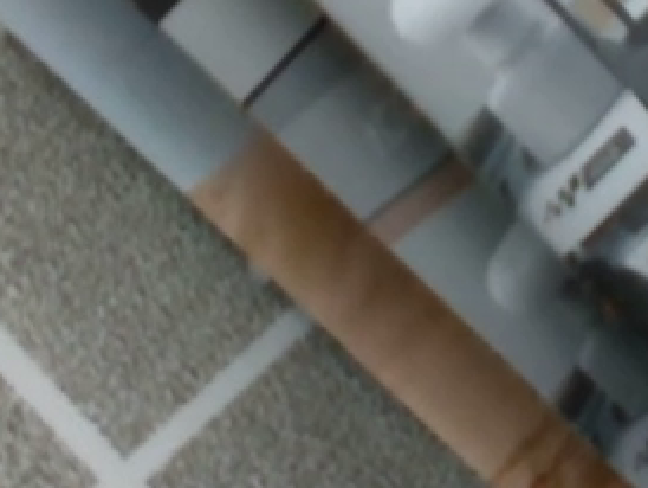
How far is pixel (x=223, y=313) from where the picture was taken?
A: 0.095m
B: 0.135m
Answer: B
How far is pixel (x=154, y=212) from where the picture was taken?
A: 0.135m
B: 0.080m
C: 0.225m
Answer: A
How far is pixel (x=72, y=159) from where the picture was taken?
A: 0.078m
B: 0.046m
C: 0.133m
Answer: C
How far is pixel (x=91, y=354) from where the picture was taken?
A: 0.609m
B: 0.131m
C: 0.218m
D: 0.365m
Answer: B
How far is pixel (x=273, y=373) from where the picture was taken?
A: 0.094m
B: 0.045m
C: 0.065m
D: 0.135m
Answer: D
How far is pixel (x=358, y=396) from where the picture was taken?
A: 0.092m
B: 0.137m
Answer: B
